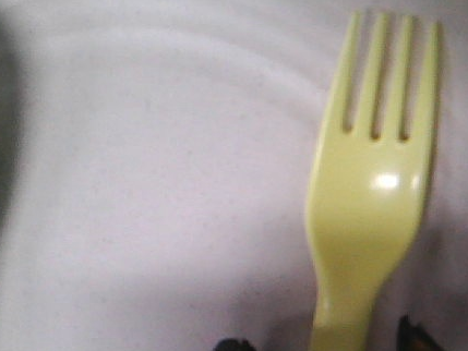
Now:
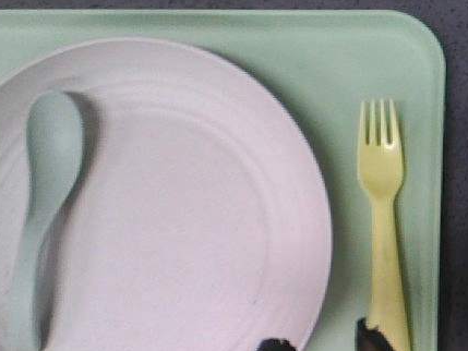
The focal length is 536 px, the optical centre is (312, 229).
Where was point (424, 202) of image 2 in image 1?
out of view
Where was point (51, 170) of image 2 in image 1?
out of view
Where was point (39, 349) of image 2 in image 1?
out of view
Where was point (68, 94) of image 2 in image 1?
out of view
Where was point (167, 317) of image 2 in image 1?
out of view
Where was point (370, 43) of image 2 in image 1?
out of view
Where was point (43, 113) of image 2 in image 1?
out of view
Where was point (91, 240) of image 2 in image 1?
out of view
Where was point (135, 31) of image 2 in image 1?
out of view
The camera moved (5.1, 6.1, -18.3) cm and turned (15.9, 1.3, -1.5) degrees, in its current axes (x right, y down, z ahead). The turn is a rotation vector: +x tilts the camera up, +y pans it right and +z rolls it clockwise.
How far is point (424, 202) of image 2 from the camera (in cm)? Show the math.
Same point in image 1: out of view, so can't triangulate
Depth by eye ≈ 29.2 cm
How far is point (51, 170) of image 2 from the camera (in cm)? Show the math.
Same point in image 1: out of view, so can't triangulate
Depth by eye ≈ 30.9 cm
